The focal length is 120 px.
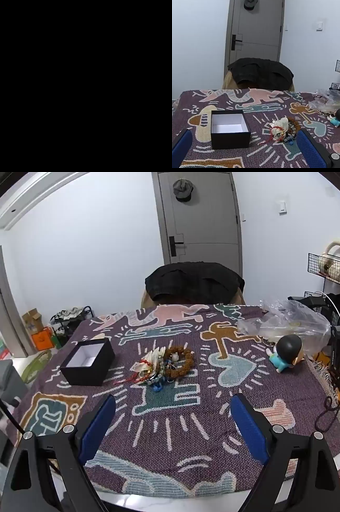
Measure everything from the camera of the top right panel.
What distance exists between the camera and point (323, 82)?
1.18m

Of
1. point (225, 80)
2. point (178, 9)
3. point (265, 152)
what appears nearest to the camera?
point (265, 152)

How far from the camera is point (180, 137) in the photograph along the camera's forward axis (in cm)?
7.8

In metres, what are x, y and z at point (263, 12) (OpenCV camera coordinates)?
(0.145, -1.114, 1.731)

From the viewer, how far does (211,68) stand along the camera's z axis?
69.67 inches

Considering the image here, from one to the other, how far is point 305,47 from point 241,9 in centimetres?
106.4

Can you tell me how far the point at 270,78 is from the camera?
894mm

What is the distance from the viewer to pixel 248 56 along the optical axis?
6.230 feet

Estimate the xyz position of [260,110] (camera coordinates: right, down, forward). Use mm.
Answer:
(21, 115, 540)

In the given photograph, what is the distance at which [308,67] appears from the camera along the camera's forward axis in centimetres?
139.6

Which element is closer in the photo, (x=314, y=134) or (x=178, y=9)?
(x=314, y=134)

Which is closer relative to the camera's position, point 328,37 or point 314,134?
point 314,134

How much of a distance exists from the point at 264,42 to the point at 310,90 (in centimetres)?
102.5

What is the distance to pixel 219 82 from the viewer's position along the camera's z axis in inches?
74.14

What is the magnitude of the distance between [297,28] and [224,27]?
1023mm

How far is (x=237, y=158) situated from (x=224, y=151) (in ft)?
0.14

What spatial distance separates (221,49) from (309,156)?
1.82m

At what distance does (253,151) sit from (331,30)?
1.28 m

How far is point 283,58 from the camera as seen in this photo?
1942 millimetres

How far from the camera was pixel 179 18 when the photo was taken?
1.36 meters

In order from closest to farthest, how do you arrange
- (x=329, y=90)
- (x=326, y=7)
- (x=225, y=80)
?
1. (x=329, y=90)
2. (x=225, y=80)
3. (x=326, y=7)

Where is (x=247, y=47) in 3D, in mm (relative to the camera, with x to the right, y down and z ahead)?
(-114, -560, 1843)

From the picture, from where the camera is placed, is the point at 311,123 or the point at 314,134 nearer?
the point at 314,134
